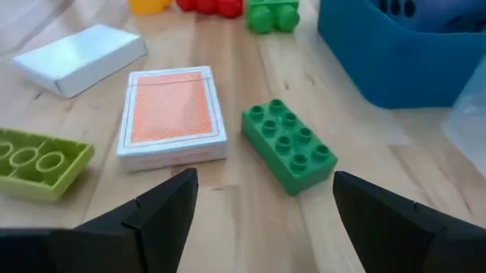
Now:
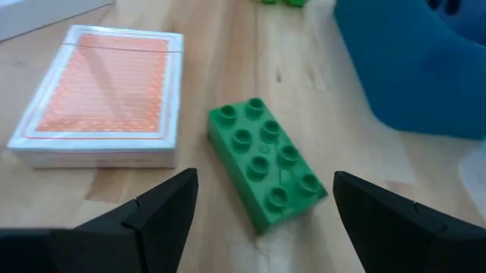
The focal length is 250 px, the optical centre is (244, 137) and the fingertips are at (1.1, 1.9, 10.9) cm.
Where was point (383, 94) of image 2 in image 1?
[369, 82]
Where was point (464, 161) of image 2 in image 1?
[446, 123]
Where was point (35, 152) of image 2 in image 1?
[134, 156]
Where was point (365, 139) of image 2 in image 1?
[363, 118]
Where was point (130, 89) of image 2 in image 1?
[184, 108]
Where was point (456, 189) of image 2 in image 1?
[444, 145]
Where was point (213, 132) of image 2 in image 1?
[247, 127]
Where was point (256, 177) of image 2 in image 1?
[282, 151]
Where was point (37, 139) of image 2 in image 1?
[134, 147]
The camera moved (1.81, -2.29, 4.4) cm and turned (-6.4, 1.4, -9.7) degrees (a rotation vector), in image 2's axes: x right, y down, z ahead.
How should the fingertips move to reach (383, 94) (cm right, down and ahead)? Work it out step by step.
Match in image 1: (369, 82)
Lens distortion: small
Corrected for the turn = (369, 82) rotated by (6.4, -1.4, 9.7) degrees = (375, 75)
Parallax in y = 75 - 94 = -19 px
Pixels from centre = 75 - 137 = -62 px
Depth = (focal length × move down - pixels from centre × move ahead) / parallax = (250 × (-2.29) - (-62) × 4.4) / (-19) = (-572.5 - (-272.8)) / (-19) = -299.7 / (-19) = 15.8 cm
Right of the camera = (x - centre x) × depth / focal length = (383 - 244) × 15.8 / 250 = 8.8 cm
Down from the camera = (y - centre y) × depth / focal length = (94 - 137) × 15.8 / 250 = -2.7 cm
Offset = (right, down, depth) - fingertips = (8.8, -2.7, 15.8) - (1.1, 1.9, 10.9) = (7.7, -4.6, 4.9) cm
Would the fingertips close on that exact spot? no
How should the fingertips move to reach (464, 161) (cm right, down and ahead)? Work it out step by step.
Match in image 1: (446, 123)
Lens distortion: small
Corrected for the turn = (446, 123) rotated by (6.4, -1.4, 9.7) degrees = (439, 129)
Parallax in y = 129 - 161 = -32 px
Pixels from centre = 129 - 137 = -8 px
Depth = (focal length × move down - pixels from centre × move ahead) / parallax = (250 × (-2.29) - (-8) × 4.4) / (-32) = (-572.5 - (-35.2)) / (-32) = -537.3 / (-32) = 16.8 cm
Right of the camera ≈ 15.0 cm
Down from the camera ≈ 1.6 cm
Offset = (right, down, depth) - fingertips = (15.0, 1.6, 16.8) - (1.1, 1.9, 10.9) = (13.9, -0.3, 5.9) cm
Would the fingertips close on that exact spot? no
